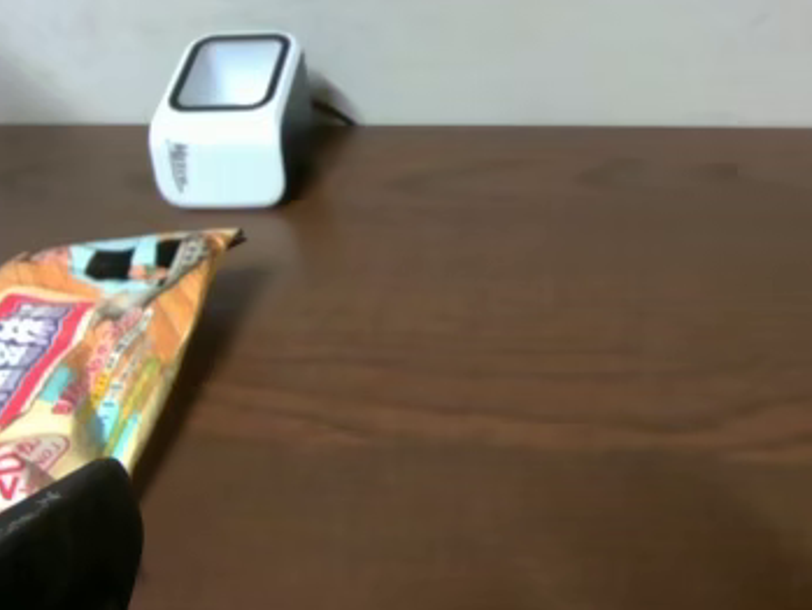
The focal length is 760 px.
**Question:** sideways move needed to align with the packet, in cm?
**Answer:** 19.4 cm left

**Question:** distance camera the packet
[cm]
**Answer:** about 30.0 cm

